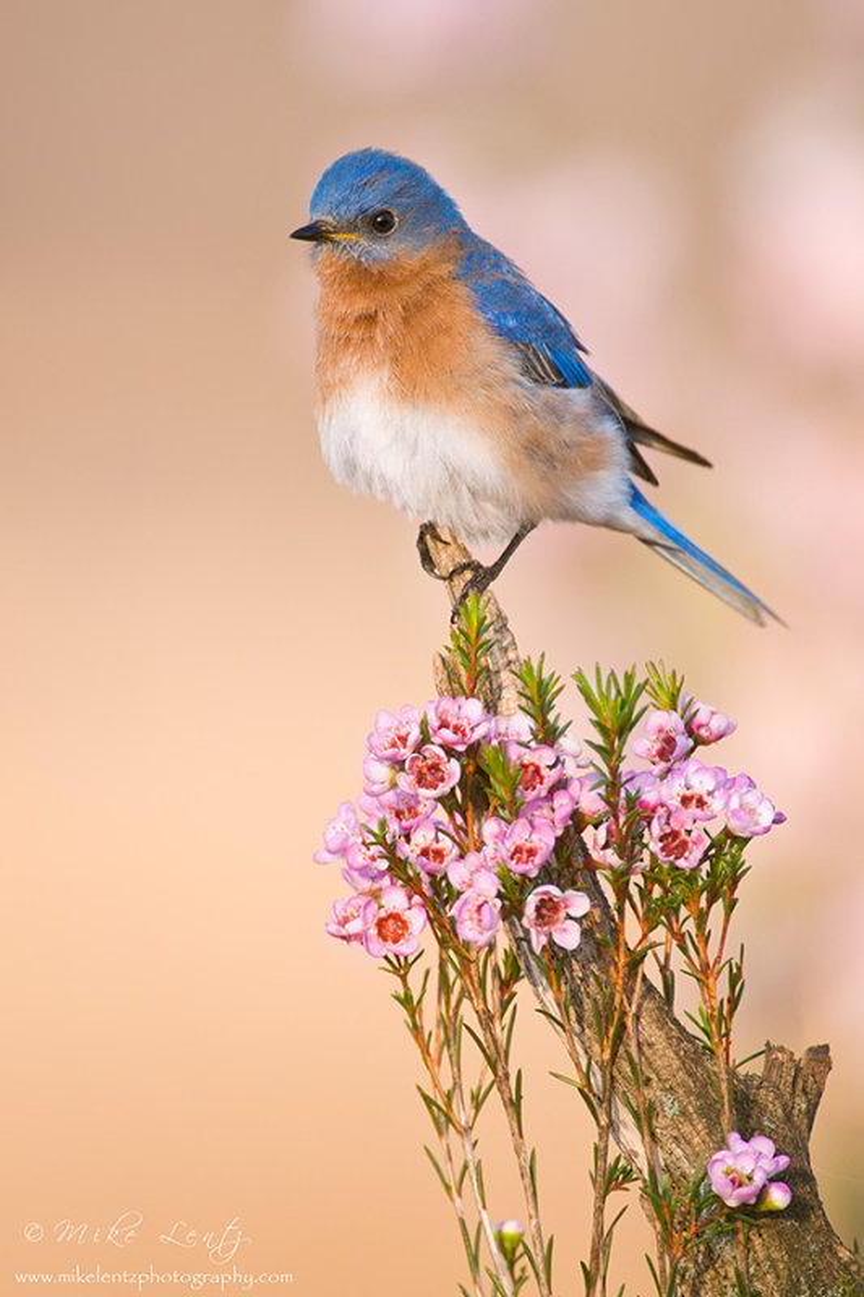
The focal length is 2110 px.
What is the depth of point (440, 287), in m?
0.573
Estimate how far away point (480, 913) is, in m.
0.408
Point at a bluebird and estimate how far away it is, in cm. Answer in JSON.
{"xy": [467, 383], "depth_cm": 55.9}
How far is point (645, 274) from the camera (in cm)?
54.8
